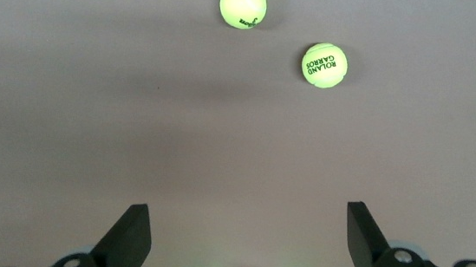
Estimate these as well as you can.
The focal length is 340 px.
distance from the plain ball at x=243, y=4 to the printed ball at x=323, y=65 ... 14.3 centimeters
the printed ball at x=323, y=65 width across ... 6.9 centimeters
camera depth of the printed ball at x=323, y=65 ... 48.5 centimeters
